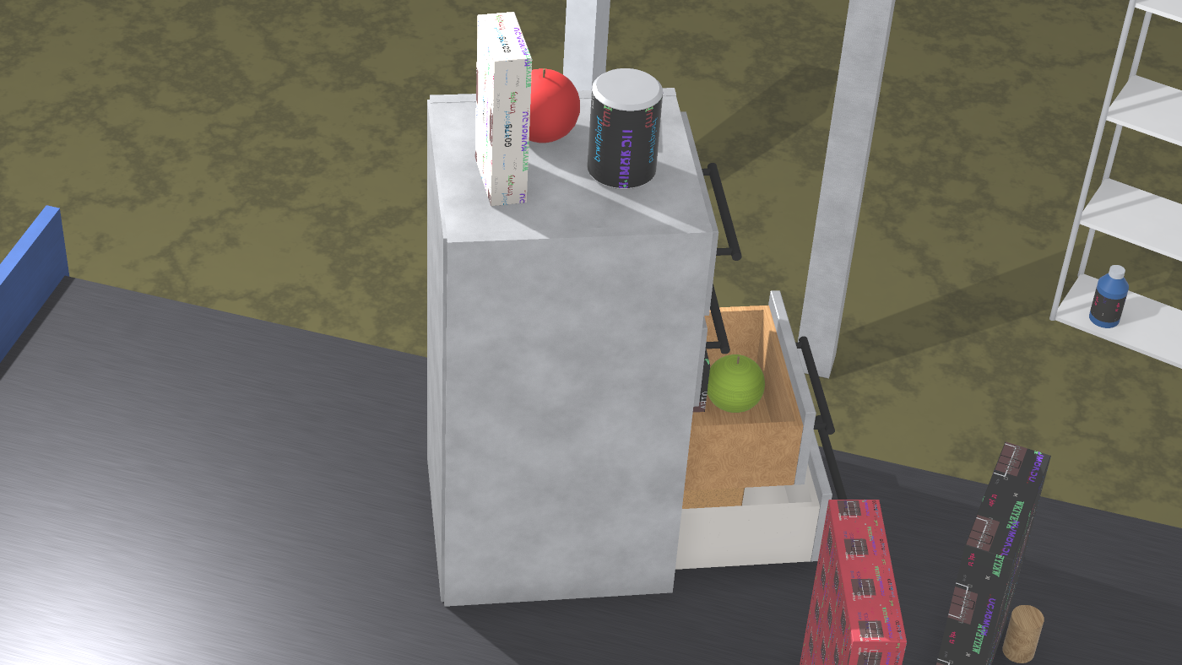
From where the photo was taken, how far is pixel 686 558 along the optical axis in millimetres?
2600

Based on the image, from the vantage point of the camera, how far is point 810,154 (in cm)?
473.6

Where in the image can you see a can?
(624, 128)

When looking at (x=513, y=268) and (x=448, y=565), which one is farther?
(x=448, y=565)

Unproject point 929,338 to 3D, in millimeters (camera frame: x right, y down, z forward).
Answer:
(674, 13, 4286)

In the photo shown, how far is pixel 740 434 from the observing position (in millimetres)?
2471

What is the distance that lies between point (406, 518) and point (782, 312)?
532mm

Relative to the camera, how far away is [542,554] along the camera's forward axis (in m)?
2.528

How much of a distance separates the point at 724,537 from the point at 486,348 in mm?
453

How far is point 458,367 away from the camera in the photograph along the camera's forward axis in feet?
7.597

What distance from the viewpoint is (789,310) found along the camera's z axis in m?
4.330

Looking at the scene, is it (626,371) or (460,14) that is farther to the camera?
(460,14)

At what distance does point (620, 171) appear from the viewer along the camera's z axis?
2262mm

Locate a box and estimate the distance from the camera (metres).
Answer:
[994,558], 2.292 metres

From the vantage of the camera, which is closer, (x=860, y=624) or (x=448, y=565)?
(x=860, y=624)

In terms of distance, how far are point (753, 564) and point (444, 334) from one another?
0.575 m

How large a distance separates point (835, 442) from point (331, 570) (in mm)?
1642

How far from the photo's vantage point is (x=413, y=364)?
9.469ft

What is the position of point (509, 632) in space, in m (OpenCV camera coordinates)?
(-0.096, 0.355, 2.541)
